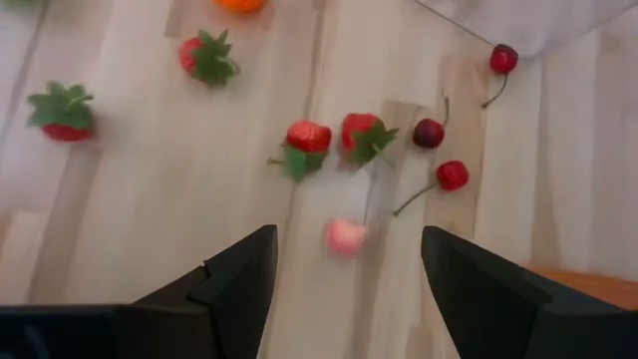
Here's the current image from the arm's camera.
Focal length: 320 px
| the surface at 591,49 ↔ the surface at 26,169 distance | 453 mm |
| the surface at 591,49/the surface at 320,316 closer to camera | The surface at 320,316 |
| the surface at 26,169 depth (from camera) | 227 mm |
